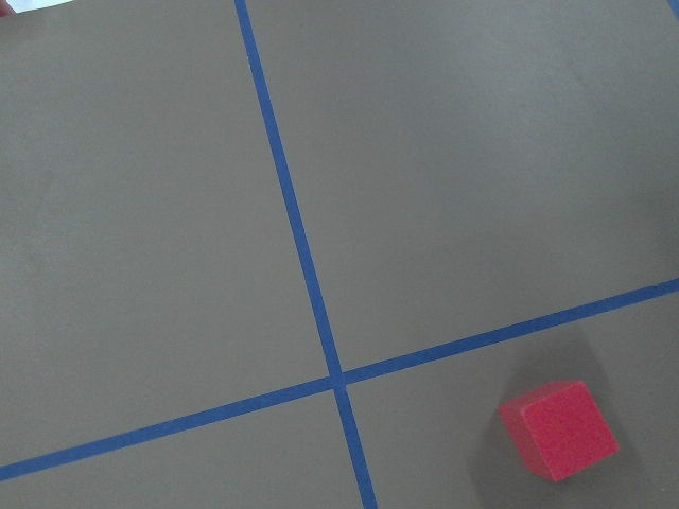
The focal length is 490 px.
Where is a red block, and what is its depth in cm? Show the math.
Pixel: (559, 431)
Edge pixels: (517, 450), (598, 408)
Size in the image = √((598 - 517)² + (450 - 408)²) = 91 px
Actual size ≈ 6.5 cm
Depth = focal length × actual size / size in the image = 490 × 6.5 / 91 = 35.0 cm
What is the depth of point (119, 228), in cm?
41.2
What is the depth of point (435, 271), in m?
0.404
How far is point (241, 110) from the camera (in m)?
0.439
